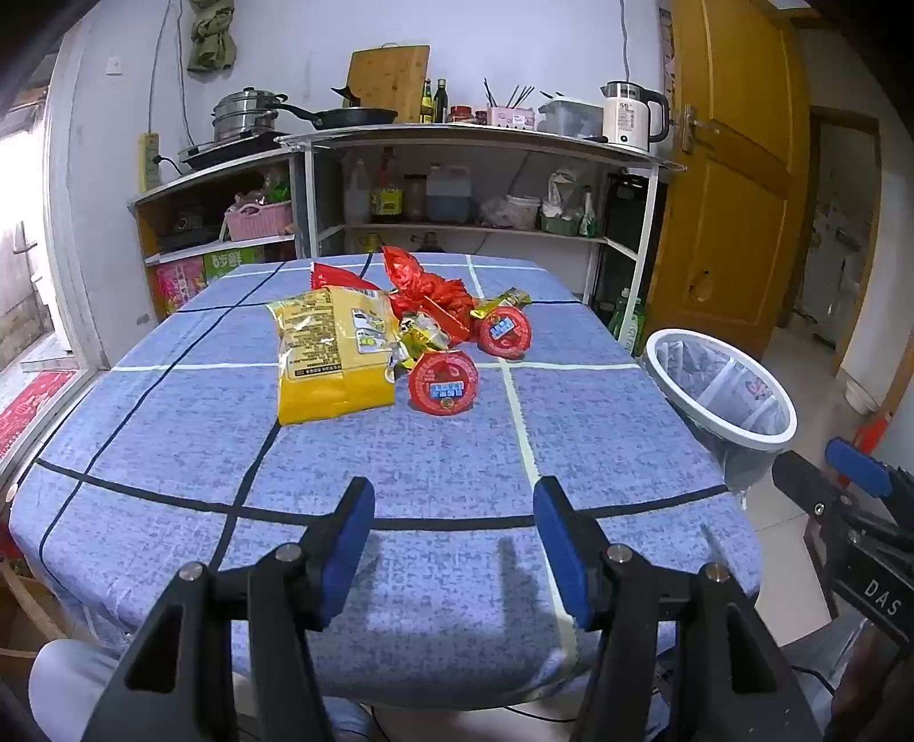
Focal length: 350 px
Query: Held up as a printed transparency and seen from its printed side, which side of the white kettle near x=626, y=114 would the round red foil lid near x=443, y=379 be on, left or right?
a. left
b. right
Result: a.
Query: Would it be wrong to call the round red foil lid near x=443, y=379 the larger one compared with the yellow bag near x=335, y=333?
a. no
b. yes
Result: b.
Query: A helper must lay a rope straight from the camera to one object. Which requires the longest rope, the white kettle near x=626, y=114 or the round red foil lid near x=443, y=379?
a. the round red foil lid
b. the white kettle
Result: b.
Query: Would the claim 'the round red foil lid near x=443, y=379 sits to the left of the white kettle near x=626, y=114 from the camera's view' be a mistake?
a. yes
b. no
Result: b.
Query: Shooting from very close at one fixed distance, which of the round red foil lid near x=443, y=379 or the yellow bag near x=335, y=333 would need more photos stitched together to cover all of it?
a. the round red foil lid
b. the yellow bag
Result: b.
